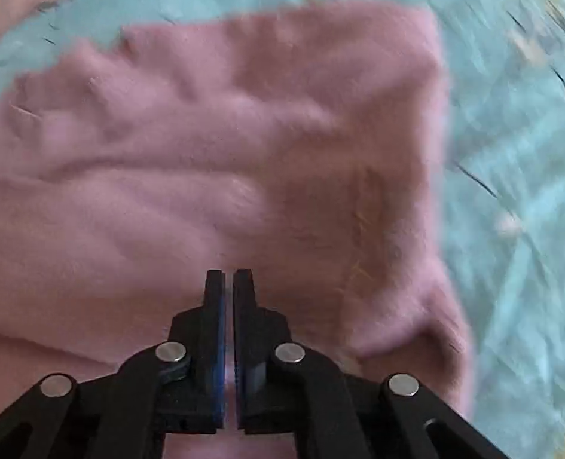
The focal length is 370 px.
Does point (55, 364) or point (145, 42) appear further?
point (145, 42)

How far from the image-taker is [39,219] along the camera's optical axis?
17.8 cm

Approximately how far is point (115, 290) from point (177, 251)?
0.036 meters

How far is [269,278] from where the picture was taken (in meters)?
0.142

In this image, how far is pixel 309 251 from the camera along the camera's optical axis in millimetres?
139

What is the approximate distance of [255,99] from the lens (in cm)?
19.4

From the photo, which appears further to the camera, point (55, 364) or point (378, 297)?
point (55, 364)

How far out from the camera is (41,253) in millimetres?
170

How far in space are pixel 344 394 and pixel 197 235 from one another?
112 millimetres

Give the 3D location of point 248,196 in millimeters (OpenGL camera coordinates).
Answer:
(-15, 15, -166)

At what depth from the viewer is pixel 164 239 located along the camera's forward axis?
16.3cm

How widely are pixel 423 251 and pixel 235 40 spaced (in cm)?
18.4

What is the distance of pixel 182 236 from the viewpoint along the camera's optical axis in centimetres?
16.3

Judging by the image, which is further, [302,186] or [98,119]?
[98,119]

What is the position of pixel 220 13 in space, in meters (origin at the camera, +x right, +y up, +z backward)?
(-0.042, 0.162, -0.238)

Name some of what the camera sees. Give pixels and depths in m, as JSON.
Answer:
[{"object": "garment", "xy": [205, 149], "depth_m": 0.188}]

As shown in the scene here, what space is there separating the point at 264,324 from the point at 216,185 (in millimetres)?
93

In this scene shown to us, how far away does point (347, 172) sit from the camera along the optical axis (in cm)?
14.7
